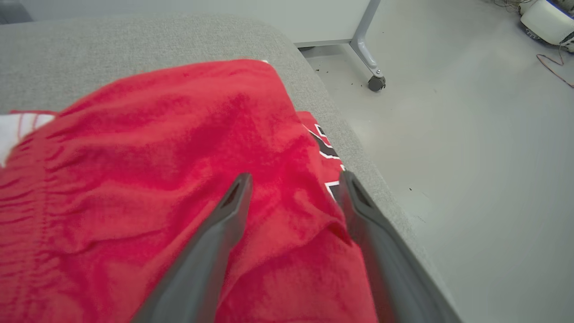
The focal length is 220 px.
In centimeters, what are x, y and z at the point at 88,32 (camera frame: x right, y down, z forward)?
(-19.5, -12.7, 20.8)

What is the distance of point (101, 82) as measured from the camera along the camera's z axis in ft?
0.592

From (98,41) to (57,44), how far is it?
33mm

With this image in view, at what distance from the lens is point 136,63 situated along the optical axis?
0.661 feet

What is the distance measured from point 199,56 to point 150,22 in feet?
0.254

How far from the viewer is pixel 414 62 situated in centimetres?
106.8

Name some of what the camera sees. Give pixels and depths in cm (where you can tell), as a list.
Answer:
- caster (374, 81): 86.1 cm
- pale floor (470, 157): 81.7 cm
- garment (157, 179)

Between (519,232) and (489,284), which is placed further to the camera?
(519,232)

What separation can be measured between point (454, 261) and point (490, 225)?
0.178 metres

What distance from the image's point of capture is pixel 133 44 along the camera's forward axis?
214mm

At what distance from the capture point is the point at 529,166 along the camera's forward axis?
2.488 feet

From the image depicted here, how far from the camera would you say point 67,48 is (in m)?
0.190

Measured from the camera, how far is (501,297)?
50.9 cm

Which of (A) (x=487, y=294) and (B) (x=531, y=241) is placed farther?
(B) (x=531, y=241)

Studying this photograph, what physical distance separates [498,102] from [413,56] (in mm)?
432

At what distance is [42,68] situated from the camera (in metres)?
0.173

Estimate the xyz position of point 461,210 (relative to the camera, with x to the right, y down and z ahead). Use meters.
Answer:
(0.562, 0.157, 0.695)
